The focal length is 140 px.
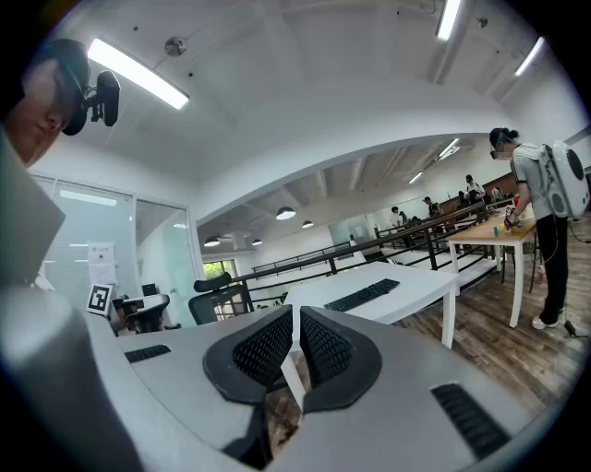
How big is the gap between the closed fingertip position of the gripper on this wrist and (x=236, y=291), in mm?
1231

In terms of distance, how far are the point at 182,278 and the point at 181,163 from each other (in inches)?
77.75

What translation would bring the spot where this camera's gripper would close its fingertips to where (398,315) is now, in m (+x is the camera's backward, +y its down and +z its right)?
(-0.333, 0.264, 0.411)

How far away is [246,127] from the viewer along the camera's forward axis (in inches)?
76.23

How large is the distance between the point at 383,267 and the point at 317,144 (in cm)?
167.4

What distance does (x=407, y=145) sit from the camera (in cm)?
144.7

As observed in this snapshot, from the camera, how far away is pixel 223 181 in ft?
6.609

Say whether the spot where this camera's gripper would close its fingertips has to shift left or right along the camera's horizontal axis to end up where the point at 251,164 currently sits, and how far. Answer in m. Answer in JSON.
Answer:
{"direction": "left", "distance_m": 0.669}

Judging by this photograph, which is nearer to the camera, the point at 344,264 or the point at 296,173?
the point at 296,173

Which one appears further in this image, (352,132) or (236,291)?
(352,132)

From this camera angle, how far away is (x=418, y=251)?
10.557 ft

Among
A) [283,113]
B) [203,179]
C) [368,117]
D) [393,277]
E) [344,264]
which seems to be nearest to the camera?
[393,277]

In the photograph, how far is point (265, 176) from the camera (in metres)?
1.809

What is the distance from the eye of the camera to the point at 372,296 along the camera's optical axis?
2.036 feet

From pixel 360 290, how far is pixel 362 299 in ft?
0.331

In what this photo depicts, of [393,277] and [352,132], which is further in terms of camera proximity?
[352,132]

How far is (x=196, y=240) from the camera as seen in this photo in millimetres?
1973

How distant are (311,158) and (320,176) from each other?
3.207 meters

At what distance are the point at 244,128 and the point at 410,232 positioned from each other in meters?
2.916

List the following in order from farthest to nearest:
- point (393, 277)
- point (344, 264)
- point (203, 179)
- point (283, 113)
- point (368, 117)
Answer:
1. point (344, 264)
2. point (203, 179)
3. point (283, 113)
4. point (368, 117)
5. point (393, 277)

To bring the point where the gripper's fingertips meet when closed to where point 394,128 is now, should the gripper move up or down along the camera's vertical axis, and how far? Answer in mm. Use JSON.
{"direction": "up", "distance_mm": 1513}

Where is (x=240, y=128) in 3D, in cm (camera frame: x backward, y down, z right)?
(-195.5, -185.9, -97.0)

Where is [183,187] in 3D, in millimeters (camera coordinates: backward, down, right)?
(-1932, -837, -1945)

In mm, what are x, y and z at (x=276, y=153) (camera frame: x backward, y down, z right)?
(-1799, -1177, -289)

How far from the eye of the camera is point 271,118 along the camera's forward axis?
184.0 cm

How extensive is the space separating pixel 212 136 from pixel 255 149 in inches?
35.53

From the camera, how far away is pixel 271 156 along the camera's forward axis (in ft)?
5.960
